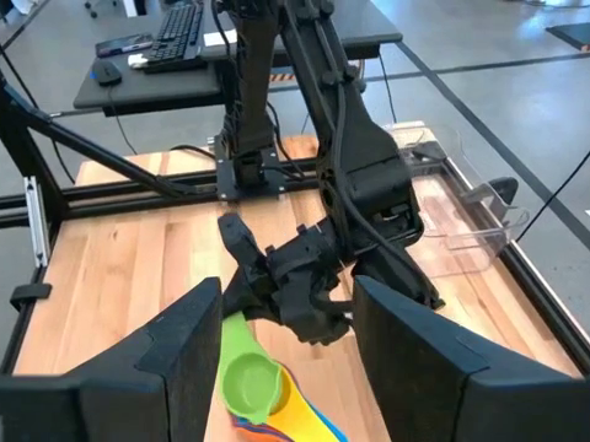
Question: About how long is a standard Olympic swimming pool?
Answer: 50 metres

Question: I'm checking: the basket at x=467, y=210 further than 20 in from the camera? Reply YES or NO.
Answer: YES

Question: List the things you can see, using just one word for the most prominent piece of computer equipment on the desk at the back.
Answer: Keyboard

Question: Say the depth of point x=161, y=365.
Answer: 2.3 in

Question: Let me check the distance from point x=279, y=236 to the basket at x=467, y=210.
Answer: 12.8 in

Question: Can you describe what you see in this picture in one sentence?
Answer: A black robot arm reaches over a light wooden tabletop toward some colourful scoop-like utensils, with a clear plastic bin to the right and a desk with a keyboard and mouse behind.

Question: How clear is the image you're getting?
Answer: It's brightly lit but a little soft in detail.

Question: Can you tell if point x=433, y=217 is more than 20 in away from the camera? Reply YES or NO.
Answer: YES

